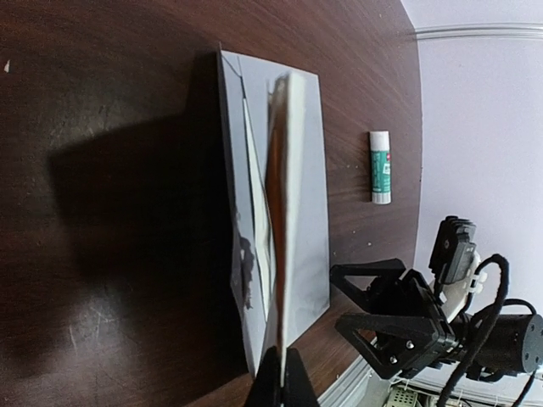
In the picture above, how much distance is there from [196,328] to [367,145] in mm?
276

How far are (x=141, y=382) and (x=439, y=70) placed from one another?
2.832 ft

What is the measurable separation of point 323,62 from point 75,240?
0.774ft

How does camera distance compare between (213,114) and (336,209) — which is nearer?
(213,114)

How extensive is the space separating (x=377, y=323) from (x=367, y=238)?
0.16 m

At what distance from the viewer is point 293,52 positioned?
0.20 metres

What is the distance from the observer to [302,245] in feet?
0.74

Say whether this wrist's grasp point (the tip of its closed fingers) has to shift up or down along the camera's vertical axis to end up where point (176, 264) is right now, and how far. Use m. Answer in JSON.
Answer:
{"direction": "up", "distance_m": 0.027}

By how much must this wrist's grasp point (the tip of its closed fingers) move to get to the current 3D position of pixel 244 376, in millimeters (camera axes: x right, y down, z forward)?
(-26, 67, 92)

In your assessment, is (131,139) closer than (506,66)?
Yes

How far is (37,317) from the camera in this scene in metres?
0.08

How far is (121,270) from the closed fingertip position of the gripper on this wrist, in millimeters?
79

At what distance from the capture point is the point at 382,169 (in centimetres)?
32.4

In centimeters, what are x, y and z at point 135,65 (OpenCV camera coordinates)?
(-6.5, -6.7, 10.7)

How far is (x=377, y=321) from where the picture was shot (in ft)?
0.66

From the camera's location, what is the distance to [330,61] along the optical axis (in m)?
0.24

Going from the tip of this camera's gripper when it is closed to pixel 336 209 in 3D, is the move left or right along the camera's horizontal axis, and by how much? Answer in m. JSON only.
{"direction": "right", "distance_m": 0.054}

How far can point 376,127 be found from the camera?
0.35 meters

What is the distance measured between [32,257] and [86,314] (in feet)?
0.11

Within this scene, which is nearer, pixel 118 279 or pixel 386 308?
pixel 118 279

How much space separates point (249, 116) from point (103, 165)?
0.303 feet

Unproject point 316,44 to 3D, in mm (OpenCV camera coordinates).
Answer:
(34, -149, 222)

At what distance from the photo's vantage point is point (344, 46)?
0.26 m

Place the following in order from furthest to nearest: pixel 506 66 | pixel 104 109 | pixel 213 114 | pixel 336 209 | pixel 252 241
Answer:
pixel 506 66 > pixel 336 209 > pixel 252 241 > pixel 213 114 > pixel 104 109

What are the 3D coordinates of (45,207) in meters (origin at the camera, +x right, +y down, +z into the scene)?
(-0.090, -0.002, 0.085)

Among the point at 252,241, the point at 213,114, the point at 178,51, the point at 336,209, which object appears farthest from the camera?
the point at 336,209

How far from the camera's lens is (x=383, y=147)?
318 mm
